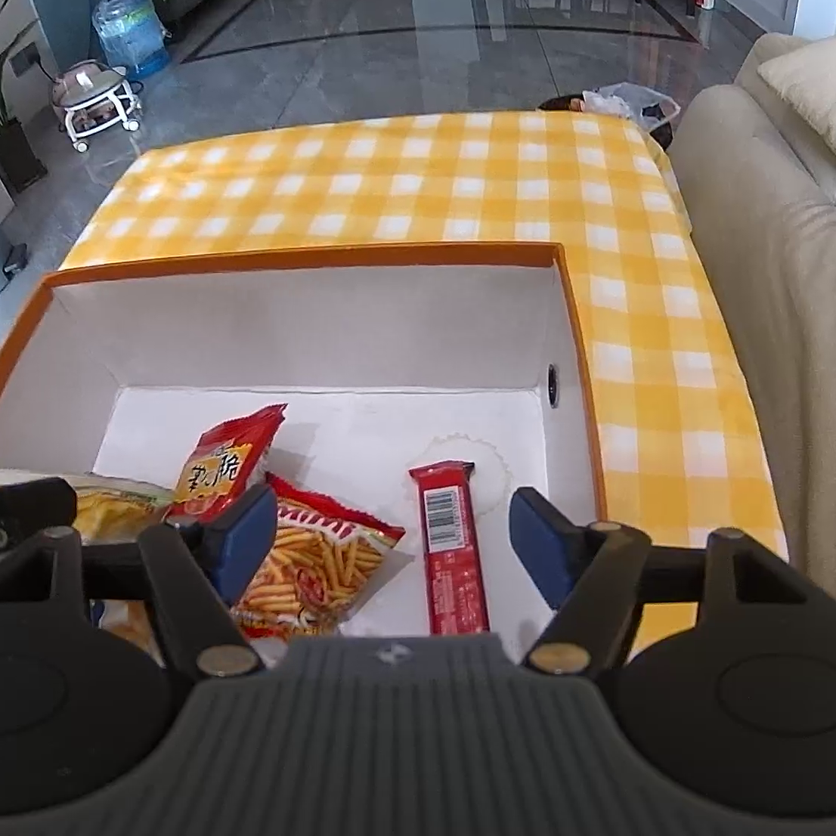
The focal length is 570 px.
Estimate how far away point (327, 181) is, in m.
0.506
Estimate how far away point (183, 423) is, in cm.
34.9
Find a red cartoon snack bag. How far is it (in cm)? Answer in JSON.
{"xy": [221, 466], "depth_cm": 28.0}
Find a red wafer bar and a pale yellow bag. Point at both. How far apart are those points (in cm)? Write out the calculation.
Red wafer bar: pixel (452, 549), depth: about 26.4 cm
Pale yellow bag: pixel (117, 508), depth: about 26.0 cm
Offset in the image plane: about 17.1 cm
Depth offset = 26.4 - 26.0 = 0.4 cm
Distance = sqrt(offset in the image plane^2 + depth offset^2) = sqrt(17.1^2 + 0.4^2) = 17.1 cm
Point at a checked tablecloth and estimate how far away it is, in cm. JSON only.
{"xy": [404, 185], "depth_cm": 48.8}
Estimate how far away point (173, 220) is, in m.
0.501
